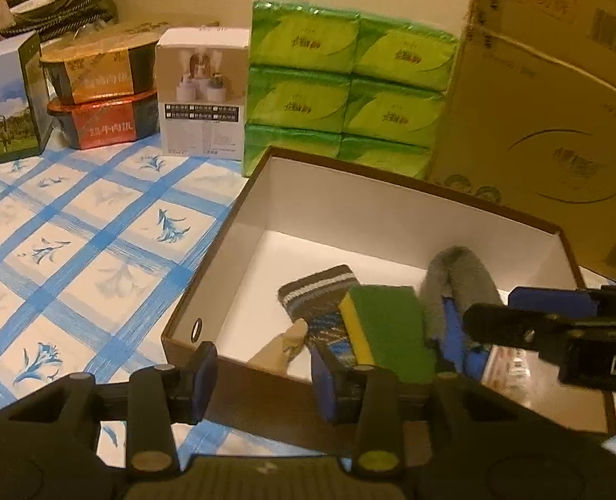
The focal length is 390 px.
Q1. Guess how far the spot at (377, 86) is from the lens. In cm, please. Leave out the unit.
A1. 46.7

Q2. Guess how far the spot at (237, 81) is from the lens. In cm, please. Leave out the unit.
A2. 48.7

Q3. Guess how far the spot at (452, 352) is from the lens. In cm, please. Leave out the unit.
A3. 29.8

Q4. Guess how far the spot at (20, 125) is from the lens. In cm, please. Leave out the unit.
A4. 48.6

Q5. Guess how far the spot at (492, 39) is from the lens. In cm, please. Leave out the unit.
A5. 38.1

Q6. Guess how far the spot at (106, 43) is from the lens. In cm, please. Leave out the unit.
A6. 49.5

